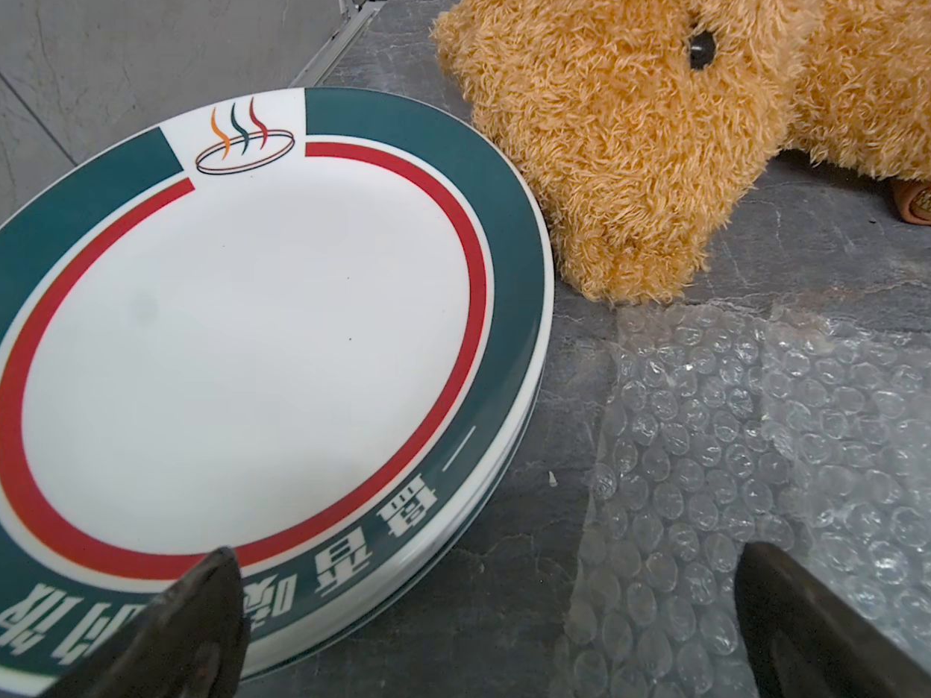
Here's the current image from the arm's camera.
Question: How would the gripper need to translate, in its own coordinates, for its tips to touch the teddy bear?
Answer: 68 mm right, then 80 mm up, then 107 mm forward

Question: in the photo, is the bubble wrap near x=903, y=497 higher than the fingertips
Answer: yes

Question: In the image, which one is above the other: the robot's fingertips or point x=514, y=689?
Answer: the robot's fingertips

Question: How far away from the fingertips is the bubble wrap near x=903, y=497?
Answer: 130 mm

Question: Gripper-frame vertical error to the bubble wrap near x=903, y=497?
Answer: 23 mm down

